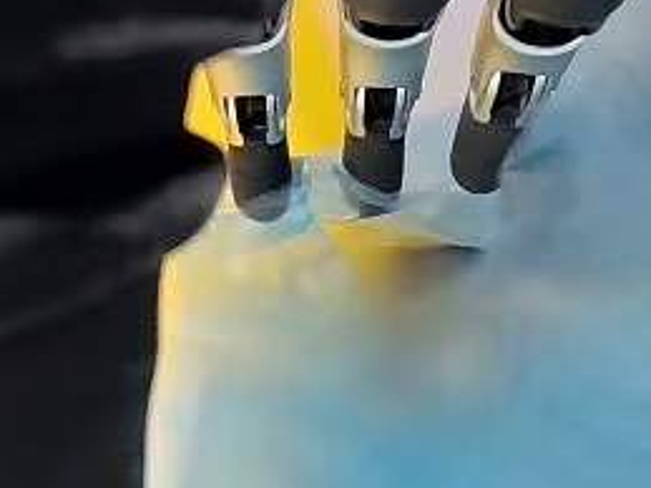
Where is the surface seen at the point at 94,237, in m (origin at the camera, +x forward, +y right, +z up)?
(0.054, -0.016, 0.000)

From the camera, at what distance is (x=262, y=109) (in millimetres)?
141

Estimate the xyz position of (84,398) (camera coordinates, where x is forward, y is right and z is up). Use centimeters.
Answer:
(5.9, -1.9, -1.2)

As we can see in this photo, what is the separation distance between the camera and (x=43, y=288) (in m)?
0.053

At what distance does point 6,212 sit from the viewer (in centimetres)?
4.9

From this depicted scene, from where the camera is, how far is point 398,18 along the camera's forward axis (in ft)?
0.400

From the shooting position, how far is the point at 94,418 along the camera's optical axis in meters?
0.061

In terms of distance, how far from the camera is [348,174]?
0.550ft

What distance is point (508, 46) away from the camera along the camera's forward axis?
0.426 feet

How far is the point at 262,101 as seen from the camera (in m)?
0.140

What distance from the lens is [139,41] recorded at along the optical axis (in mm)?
50
